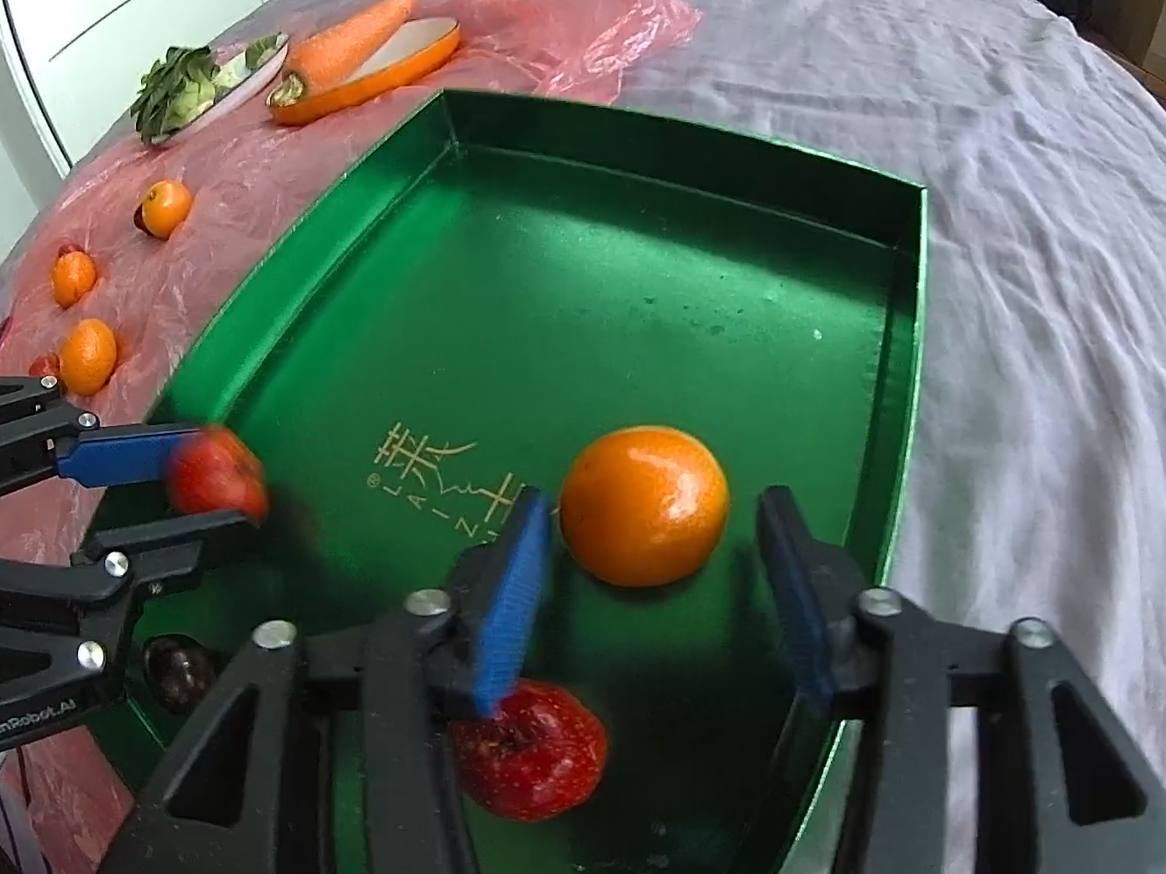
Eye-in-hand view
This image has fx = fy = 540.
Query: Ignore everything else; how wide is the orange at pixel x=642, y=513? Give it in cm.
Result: about 3.7 cm
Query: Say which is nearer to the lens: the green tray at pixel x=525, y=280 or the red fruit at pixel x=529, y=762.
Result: the red fruit
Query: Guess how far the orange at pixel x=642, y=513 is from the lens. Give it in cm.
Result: about 10.6 cm
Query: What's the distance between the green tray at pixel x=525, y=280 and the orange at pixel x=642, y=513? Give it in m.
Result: about 0.112 m
